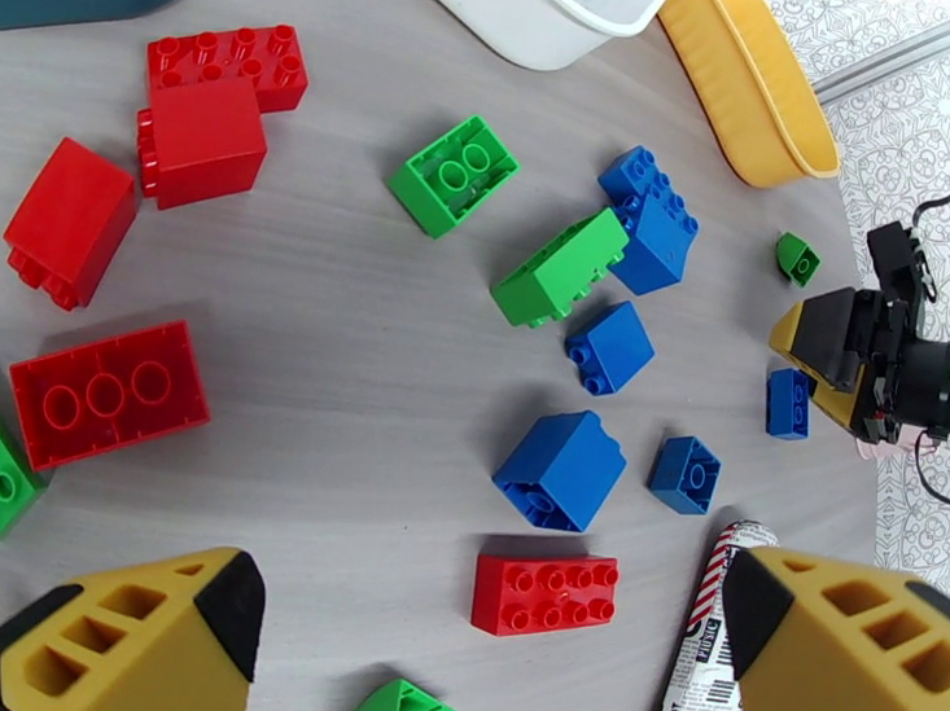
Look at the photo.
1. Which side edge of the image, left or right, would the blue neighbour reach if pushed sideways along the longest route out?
left
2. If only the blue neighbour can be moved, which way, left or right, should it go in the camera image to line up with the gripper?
left
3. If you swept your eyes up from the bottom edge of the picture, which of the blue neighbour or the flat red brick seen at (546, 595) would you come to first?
the flat red brick
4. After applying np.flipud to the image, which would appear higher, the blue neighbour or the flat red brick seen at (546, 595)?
the flat red brick
